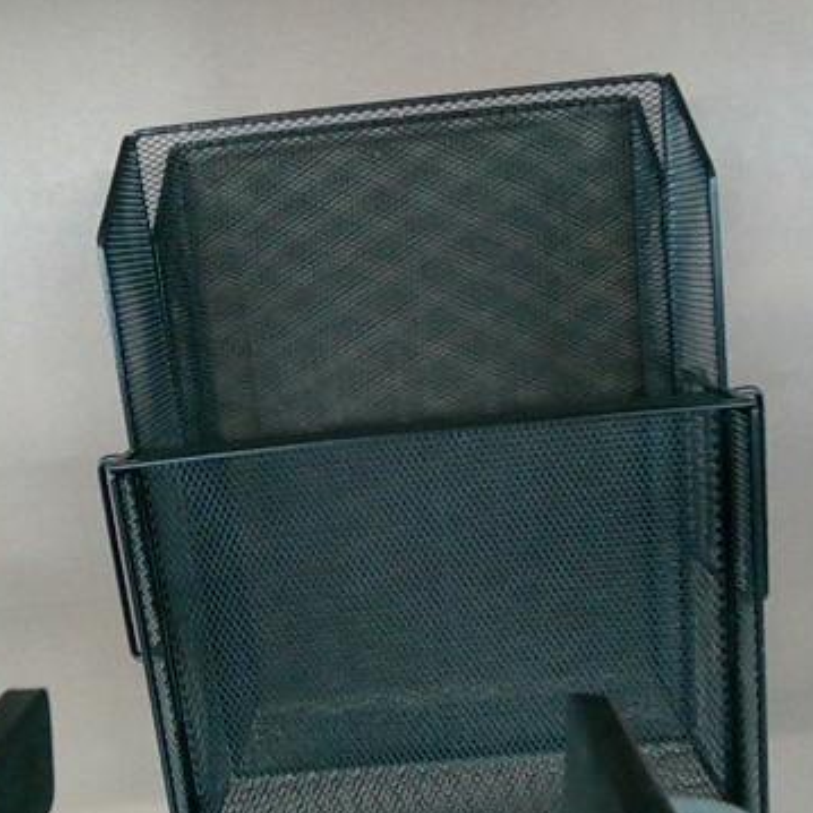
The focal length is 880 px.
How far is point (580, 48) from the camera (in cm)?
44.6
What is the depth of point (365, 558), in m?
0.482
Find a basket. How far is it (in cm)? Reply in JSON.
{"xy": [327, 551], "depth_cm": 48.2}
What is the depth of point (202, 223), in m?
0.464
